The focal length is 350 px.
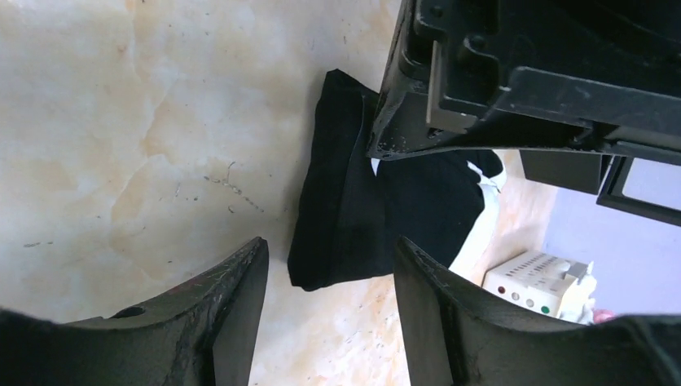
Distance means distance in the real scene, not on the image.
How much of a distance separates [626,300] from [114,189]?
0.739 metres

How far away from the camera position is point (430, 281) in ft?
0.313

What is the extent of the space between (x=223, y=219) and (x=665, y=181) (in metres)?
0.464

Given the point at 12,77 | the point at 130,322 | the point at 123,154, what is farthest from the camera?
the point at 123,154

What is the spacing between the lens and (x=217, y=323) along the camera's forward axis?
3.25 inches

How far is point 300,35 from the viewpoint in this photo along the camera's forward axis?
0.144m

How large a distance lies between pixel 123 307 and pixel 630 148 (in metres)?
0.159

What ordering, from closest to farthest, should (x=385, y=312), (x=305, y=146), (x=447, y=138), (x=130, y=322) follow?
(x=130, y=322)
(x=447, y=138)
(x=305, y=146)
(x=385, y=312)

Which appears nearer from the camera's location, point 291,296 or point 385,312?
point 291,296

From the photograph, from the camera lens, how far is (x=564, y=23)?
2.78 inches

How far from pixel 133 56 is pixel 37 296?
7.6 cm

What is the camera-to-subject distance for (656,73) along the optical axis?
0.068m

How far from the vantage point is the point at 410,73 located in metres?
0.088

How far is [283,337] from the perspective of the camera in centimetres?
18.5

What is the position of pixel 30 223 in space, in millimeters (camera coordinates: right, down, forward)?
(-86, 8, 96)

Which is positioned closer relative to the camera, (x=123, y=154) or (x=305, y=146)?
(x=123, y=154)

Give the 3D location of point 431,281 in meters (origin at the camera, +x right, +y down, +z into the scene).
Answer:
(0.024, 0.024, 0.094)

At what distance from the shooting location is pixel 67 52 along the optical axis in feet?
0.304

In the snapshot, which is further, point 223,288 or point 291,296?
point 291,296

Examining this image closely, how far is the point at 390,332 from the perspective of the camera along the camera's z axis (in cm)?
27.6

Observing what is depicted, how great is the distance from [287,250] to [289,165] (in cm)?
4.2

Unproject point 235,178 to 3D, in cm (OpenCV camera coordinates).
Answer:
(-4.1, -0.6, 14.0)

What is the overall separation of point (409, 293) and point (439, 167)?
0.104 meters
